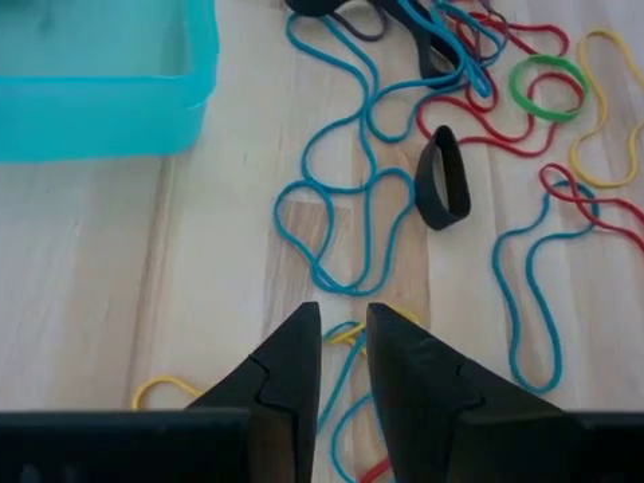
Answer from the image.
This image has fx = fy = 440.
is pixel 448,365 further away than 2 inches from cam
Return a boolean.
True

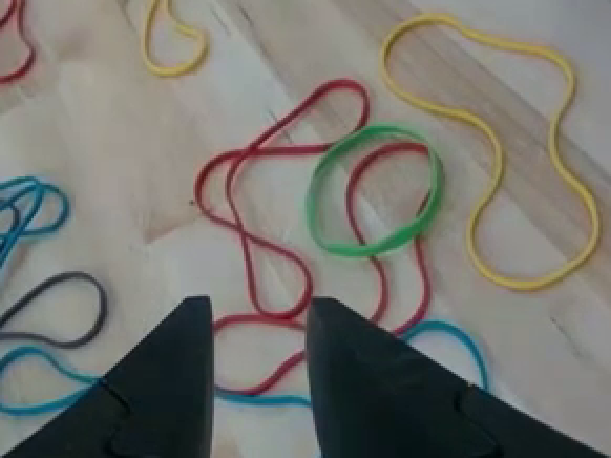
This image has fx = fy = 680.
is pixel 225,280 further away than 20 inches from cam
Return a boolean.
False

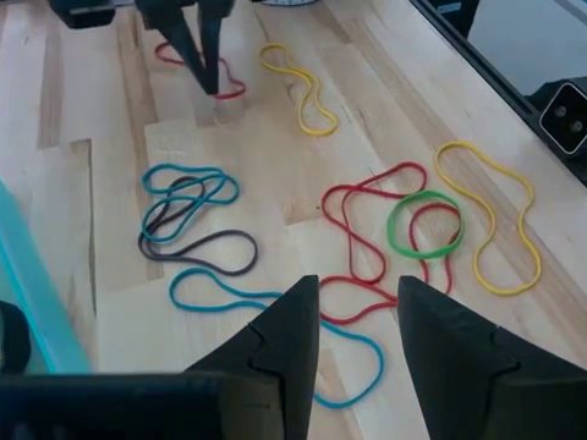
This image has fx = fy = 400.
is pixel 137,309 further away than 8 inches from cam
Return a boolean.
True

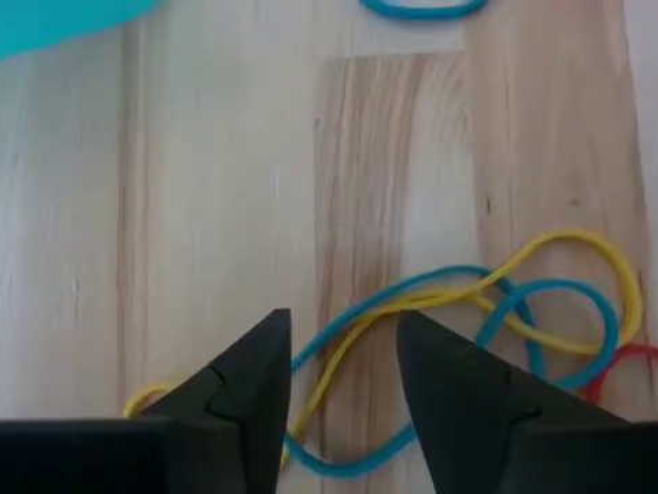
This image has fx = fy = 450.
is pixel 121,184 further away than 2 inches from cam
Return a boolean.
True

